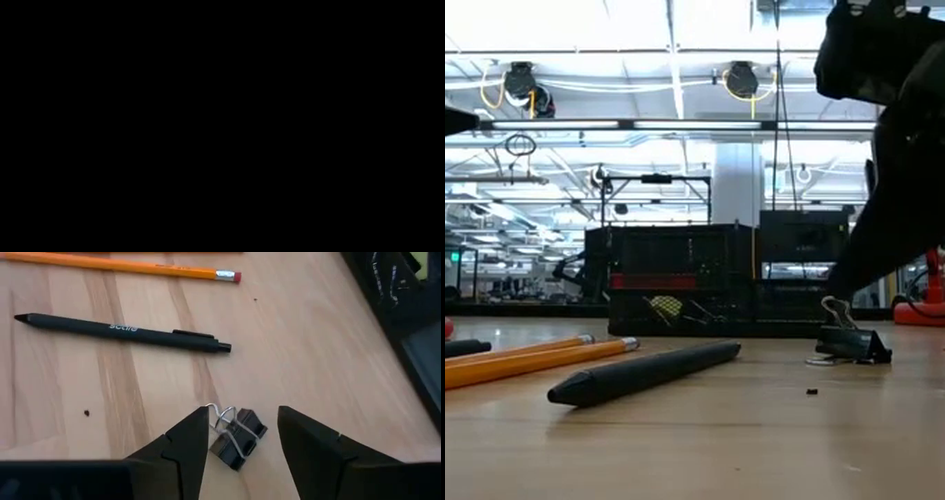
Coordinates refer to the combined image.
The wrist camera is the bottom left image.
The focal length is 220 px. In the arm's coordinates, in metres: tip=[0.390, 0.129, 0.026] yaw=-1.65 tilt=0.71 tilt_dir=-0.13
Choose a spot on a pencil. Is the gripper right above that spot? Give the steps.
Pencil: at (124, 265)
Where the gripper would land: (237, 421)
Error right in the picture ≈ -0.086 m
Error up in the picture ≈ 0.120 m
Picture right, in the arm's axes = (cos(yaw), sin(yaw)) = (cos(-1.65), sin(-1.65)) = (-0.079, -0.997)
Picture up, in the arm's axes = (-sin(yaw), cos(yaw)) = (0.997, -0.079)
Move = error right * picture right + error up * picture up = -0.086 * (-0.079, -0.997) + 0.120 * (0.997, -0.079) = (0.126, 0.076) m
Goal = tip + move = (0.390, 0.129) + (0.126, 0.076) = (0.516, 0.205) m
Length of the move = sqrt(0.126^2 + 0.076^2) = 0.147 m
Lined up (within 0.02 m)? 0.147 >= 0.02, so no
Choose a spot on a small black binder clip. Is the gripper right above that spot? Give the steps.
Small black binder clip: at (236, 437)
Where the gripper would land: (237, 421)
Error right in the picture ≈ -0.001 m
Error up in the picture ≈ -0.009 m
Picture right, in the arm's axes = (cos(yaw), sin(yaw)) = (cos(-1.65), sin(-1.65)) = (-0.079, -0.997)
Picture up, in the arm's axes = (-sin(yaw), cos(yaw)) = (0.997, -0.079)
Move = error right * picture right + error up * picture up = -0.001 * (-0.079, -0.997) + (-0.009) * (0.997, -0.079) = (-0.009, 0.002) m
Goal = tip + move = (0.390, 0.129) + (-0.009, 0.002) = (0.381, 0.131) m
Length of the move = sqrt((-0.009)^2 + 0.002^2) = 0.009 m
Lined up (within 0.02 m)? 0.009 < 0.02, so yes
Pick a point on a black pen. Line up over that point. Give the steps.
Black pen: at (120, 331)
Where the gripper would land: (237, 421)
Error right in the picture ≈ -0.078 m
Error up in the picture ≈ 0.059 m
Picture right, in the arm's axes = (cos(yaw), sin(yaw)) = (cos(-1.65), sin(-1.65)) = (-0.079, -0.997)
Picture up, in the arm's axes = (-sin(yaw), cos(yaw)) = (0.997, -0.079)
Move = error right * picture right + error up * picture up = -0.078 * (-0.079, -0.997) + 0.059 * (0.997, -0.079) = (0.065, 0.073) m
Goal = tip + move = (0.390, 0.129) + (0.065, 0.073) = (0.455, 0.202) m
Length of the move = sqrt(0.065^2 + 0.073^2) = 0.098 m
Lined up before the move (within 0.02 m)? 0.098 >= 0.02, so no
